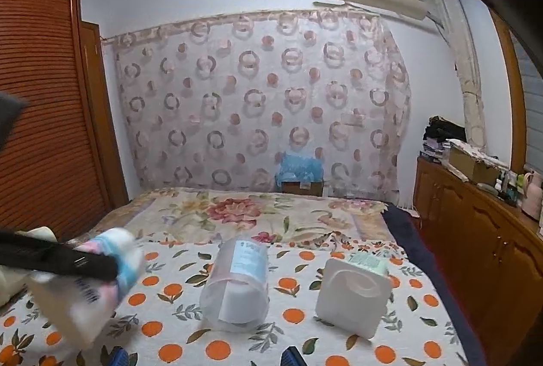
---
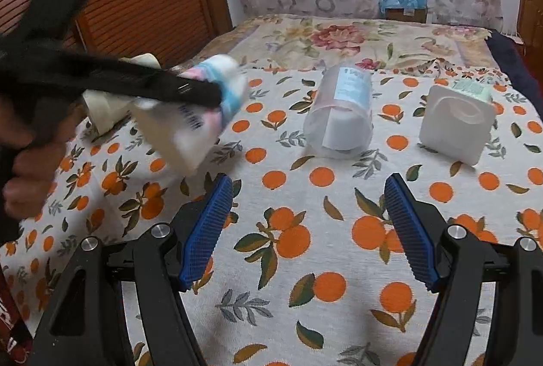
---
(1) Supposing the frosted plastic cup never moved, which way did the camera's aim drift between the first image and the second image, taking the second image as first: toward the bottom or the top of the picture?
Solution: the top
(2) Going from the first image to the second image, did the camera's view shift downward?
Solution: yes
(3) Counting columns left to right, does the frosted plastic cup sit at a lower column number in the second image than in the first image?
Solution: no
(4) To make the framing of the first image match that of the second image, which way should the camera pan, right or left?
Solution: left
